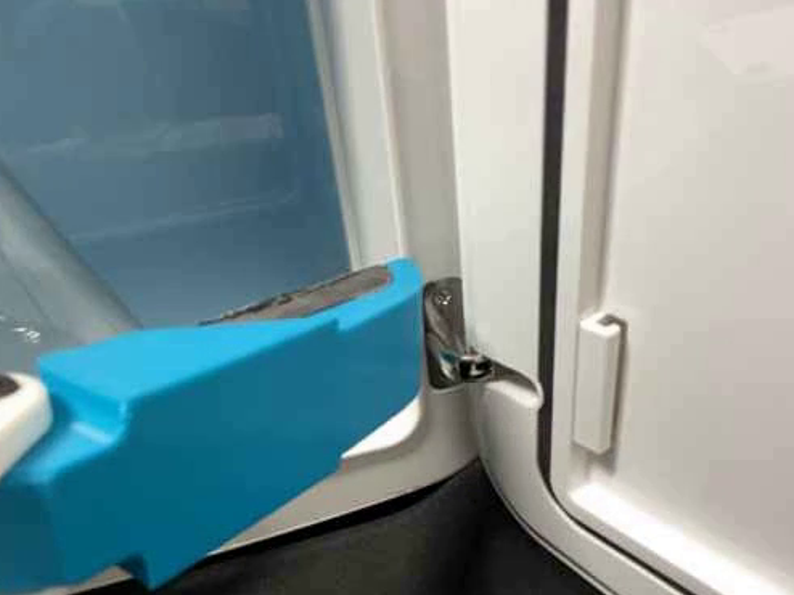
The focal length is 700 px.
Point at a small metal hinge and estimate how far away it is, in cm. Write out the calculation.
Position in the image: (455, 362)
Opposite edges: (443, 278), (464, 382)
Apparent span = √((464 - 443)² + (382 - 278)²) = 106 px
Real span ≈ 2.8 cm
Depth = focal length · real span / apparent span = 700 · 2.8 / 106 = 18.5 cm
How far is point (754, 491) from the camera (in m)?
0.139
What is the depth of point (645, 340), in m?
0.145
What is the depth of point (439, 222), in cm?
17.6
